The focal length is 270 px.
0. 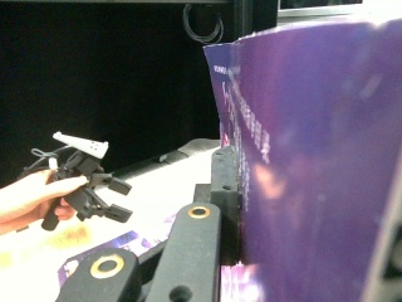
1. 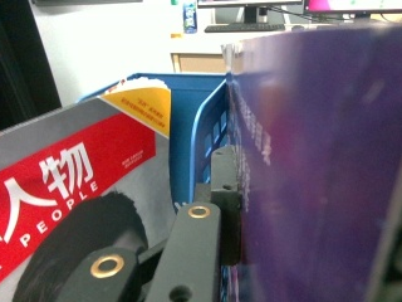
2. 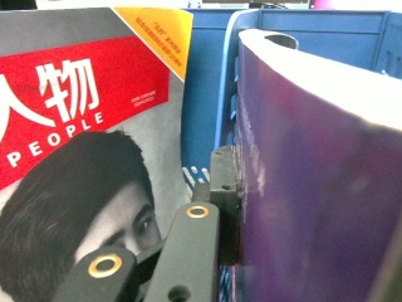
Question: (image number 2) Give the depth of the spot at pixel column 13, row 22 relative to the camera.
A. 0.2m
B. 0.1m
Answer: B. 0.1m

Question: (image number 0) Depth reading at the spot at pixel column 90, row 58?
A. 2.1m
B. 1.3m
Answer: B. 1.3m

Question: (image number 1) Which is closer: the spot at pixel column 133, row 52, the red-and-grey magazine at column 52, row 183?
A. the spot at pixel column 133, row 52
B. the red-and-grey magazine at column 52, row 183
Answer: B. the red-and-grey magazine at column 52, row 183

